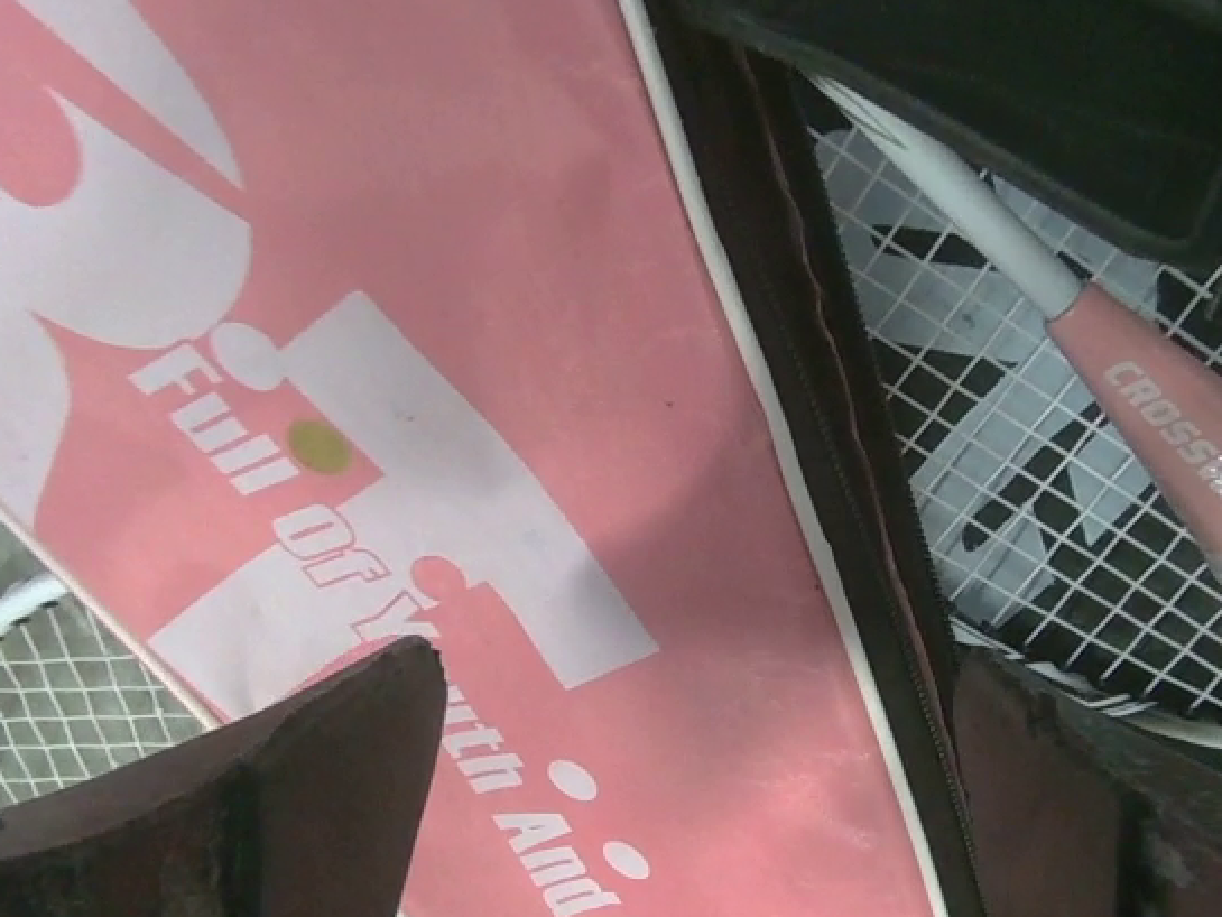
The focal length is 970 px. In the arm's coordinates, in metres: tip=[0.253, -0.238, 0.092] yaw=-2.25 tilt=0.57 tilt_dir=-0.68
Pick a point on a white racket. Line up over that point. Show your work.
White racket: at (48, 707)
Where the gripper would land: (702, 600)
Error right in the image ≈ -0.174 m
Error up in the image ≈ -0.057 m
Image right, in the arm's axes = (cos(yaw), sin(yaw)) = (cos(-2.25), sin(-2.25)) = (-0.628, -0.778)
Image up, in the arm's axes = (-sin(yaw), cos(yaw)) = (0.778, -0.628)
Move = error right · image right + error up · image up = -0.174 · (-0.628, -0.778) + (-0.057) · (0.778, -0.628) = (0.065, 0.171) m
New position = tip + move = (0.253, -0.238) + (0.065, 0.171) = (0.318, -0.067) m
Distance to move = √(0.065² + 0.171²) = 0.183 m
Lined up already (within 0.02 m)? 0.183 ≥ 0.02, so no
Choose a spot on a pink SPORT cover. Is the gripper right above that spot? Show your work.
Pink SPORT cover: at (252, 263)
Where the gripper would land: (702, 600)
Error right in the image ≈ -0.072 m
Error up in the image ≈ 0.057 m
Image right, in the arm's axes = (cos(yaw), sin(yaw)) = (cos(-2.25), sin(-2.25)) = (-0.628, -0.778)
Image up, in the arm's axes = (-sin(yaw), cos(yaw)) = (0.778, -0.628)
Move = error right · image right + error up · image up = -0.072 · (-0.628, -0.778) + 0.057 · (0.778, -0.628) = (0.090, 0.020) m
New position = tip + move = (0.253, -0.238) + (0.090, 0.020) = (0.343, -0.218) m
Distance to move = √(0.090² + 0.020²) = 0.092 m
Lined up (within 0.02 m)? 0.092 ≥ 0.02, so no
